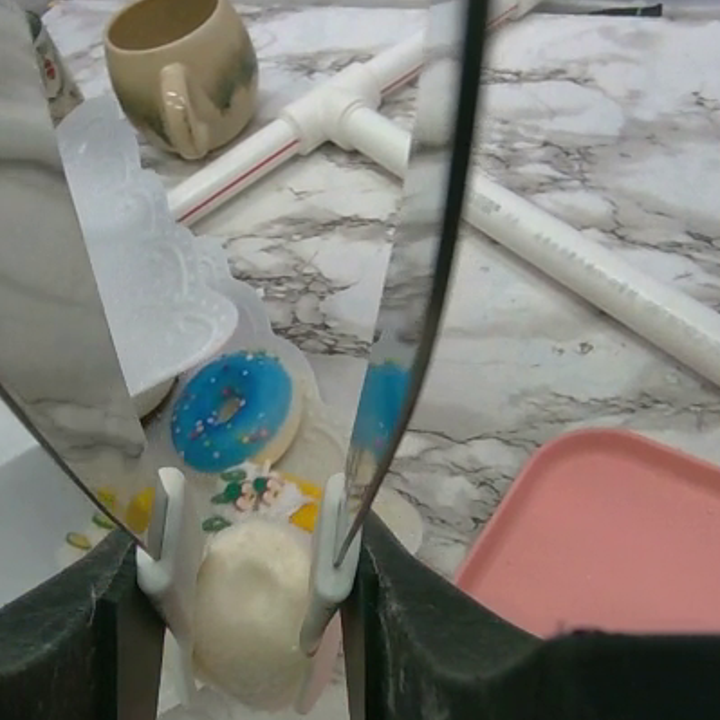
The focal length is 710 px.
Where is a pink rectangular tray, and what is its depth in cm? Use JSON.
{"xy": [619, 533], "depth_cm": 28.7}
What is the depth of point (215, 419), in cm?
32.9
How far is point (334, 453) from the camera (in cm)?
33.8
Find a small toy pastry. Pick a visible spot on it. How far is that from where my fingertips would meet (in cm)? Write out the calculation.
Where the fingertips would meet: pixel (262, 513), depth ≈ 14.9 cm
Small toy pastry: pixel (239, 410), depth ≈ 32.8 cm
Ahead = object depth − fingertip depth = 32.8 − 14.9 = 17.9 cm
Right of the fingertips ≈ -1.8 cm
Down from the fingertips ≈ -2.4 cm
Distance = √(ahead² + right² + down²) = √(17.9² + (-1.8)² + (-2.4)²) = 18.1 cm
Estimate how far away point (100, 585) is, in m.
0.098
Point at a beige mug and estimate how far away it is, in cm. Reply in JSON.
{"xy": [179, 49], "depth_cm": 44.1}
